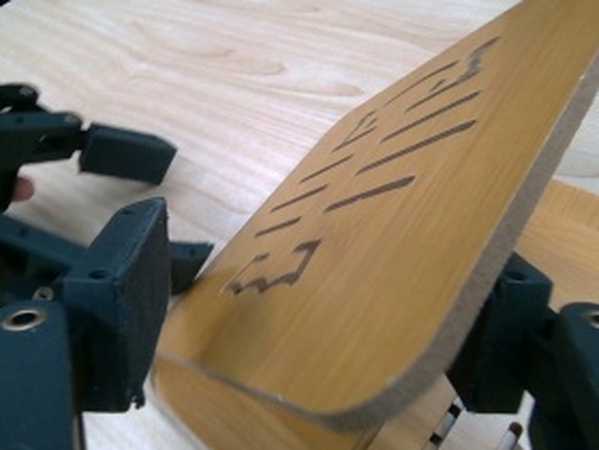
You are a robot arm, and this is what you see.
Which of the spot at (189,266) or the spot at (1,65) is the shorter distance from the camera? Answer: spot at (189,266)
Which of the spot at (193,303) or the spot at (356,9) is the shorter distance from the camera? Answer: spot at (193,303)
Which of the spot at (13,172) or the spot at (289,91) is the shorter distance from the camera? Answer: spot at (13,172)
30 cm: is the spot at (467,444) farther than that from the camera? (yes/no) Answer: No.
